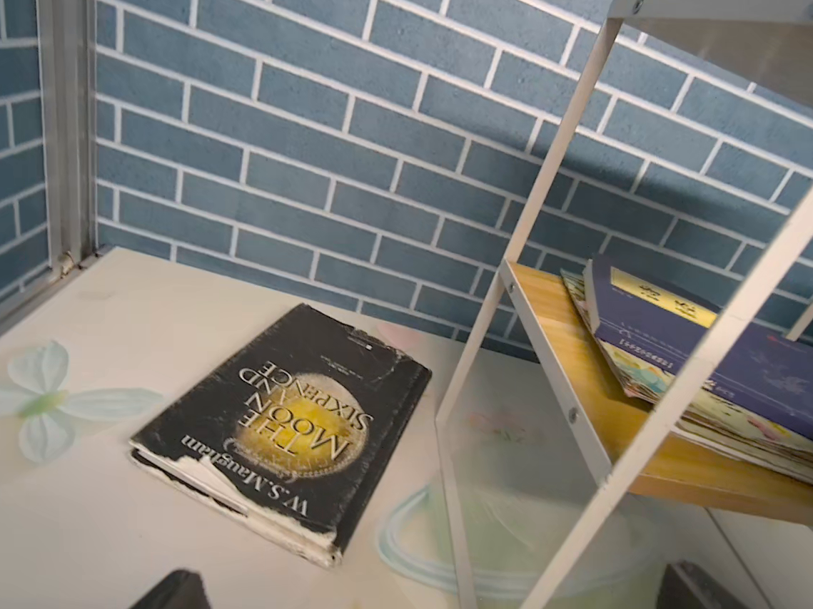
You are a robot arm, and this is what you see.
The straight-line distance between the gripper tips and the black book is 0.27 m.
